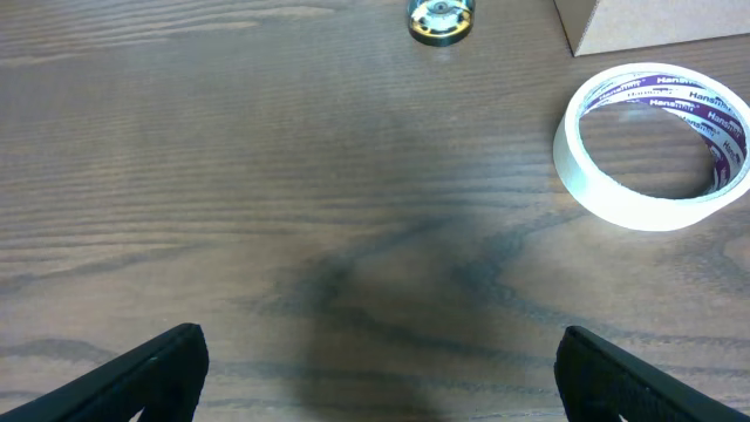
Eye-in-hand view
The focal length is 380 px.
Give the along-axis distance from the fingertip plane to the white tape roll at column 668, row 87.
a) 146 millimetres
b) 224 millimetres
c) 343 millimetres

a) 146 millimetres

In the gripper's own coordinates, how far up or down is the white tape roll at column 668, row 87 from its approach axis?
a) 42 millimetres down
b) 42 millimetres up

b) 42 millimetres up

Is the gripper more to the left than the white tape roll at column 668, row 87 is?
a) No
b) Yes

b) Yes

